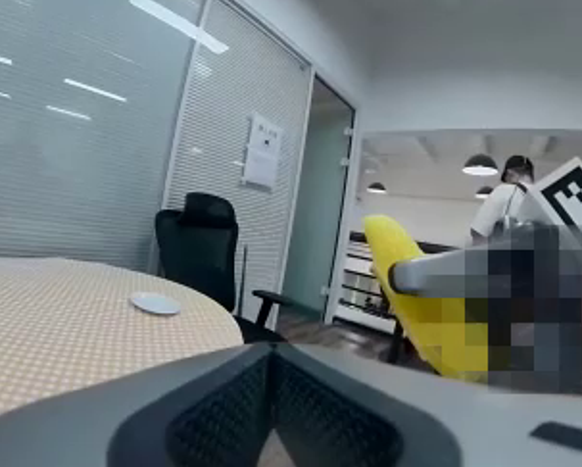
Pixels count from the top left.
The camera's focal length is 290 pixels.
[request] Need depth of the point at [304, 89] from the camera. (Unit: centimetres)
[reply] Approx. 215 centimetres.
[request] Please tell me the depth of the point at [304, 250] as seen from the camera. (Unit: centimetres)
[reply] Approx. 295 centimetres.
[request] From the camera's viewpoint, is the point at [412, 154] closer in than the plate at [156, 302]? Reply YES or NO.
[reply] NO.
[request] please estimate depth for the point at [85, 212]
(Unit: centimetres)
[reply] Approx. 109 centimetres.
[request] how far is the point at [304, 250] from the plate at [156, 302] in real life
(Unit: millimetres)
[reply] Approx. 2241 millimetres.
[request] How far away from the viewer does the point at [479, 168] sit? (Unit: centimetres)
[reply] Approx. 275 centimetres.
